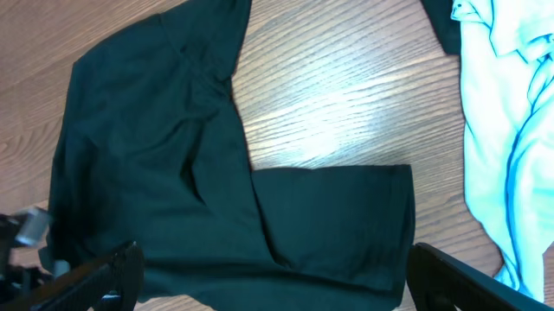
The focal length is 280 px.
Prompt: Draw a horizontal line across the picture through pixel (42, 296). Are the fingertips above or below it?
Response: above

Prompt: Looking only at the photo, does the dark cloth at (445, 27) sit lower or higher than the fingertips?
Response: higher

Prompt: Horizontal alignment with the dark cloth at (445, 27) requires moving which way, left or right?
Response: right

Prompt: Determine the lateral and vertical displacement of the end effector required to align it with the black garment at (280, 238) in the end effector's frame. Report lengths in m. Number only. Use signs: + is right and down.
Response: 0.01, 0.19

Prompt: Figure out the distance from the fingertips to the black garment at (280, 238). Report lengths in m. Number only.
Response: 0.29

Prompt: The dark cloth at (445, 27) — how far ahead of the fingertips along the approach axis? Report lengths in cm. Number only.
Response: 28

